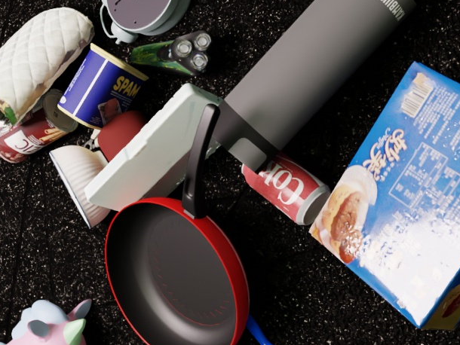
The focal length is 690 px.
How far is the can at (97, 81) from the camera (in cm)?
90.7
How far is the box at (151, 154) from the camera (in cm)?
82.7
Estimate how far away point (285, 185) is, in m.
0.75
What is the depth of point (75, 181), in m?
0.91
